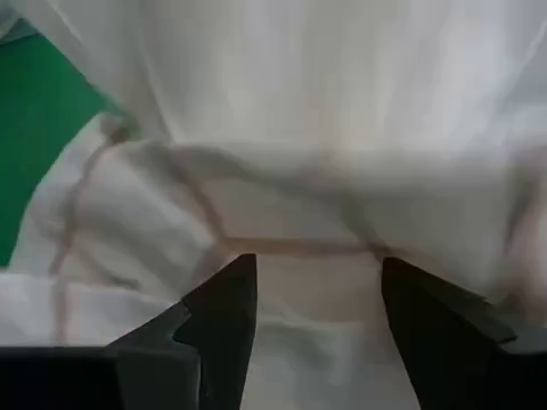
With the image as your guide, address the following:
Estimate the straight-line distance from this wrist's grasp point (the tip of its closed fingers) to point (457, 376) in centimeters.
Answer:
4.9

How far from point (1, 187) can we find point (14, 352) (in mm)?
306

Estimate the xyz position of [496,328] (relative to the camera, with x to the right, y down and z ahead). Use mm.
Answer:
(38, 21, 61)

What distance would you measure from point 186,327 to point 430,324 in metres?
0.049

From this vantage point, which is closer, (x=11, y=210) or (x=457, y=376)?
(x=457, y=376)

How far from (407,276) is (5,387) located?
7.7 cm

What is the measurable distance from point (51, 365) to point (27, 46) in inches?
16.22

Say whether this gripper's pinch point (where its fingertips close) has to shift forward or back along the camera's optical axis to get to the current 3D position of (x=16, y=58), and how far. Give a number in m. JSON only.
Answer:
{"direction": "forward", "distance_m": 0.234}

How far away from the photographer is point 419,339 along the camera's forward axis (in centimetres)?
7.9

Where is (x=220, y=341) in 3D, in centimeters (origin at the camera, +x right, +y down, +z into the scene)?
(-1.0, 2.6, 7.0)

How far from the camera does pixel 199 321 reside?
68 mm

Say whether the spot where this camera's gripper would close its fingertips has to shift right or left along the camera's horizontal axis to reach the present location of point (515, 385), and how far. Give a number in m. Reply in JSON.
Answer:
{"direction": "right", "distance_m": 0.019}

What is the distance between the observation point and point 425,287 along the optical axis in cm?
7.9

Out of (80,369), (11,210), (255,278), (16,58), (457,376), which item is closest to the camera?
(80,369)

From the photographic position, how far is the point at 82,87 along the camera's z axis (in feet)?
1.101

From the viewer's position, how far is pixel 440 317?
7.1 centimetres

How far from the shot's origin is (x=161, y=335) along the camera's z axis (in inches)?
2.45

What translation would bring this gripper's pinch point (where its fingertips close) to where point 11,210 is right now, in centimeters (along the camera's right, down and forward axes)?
(-20.7, -1.5, 16.7)

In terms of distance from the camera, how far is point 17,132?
30.7 centimetres

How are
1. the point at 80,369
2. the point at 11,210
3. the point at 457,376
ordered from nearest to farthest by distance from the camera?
the point at 80,369 < the point at 457,376 < the point at 11,210

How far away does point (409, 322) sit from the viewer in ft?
0.277

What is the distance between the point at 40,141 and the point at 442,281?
1.071ft

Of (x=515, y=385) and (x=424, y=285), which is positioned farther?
(x=424, y=285)

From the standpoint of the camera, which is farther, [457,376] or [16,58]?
[16,58]

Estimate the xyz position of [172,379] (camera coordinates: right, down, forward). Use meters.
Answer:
(-0.014, 0.024, 0.050)

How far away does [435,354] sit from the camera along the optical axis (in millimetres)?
73
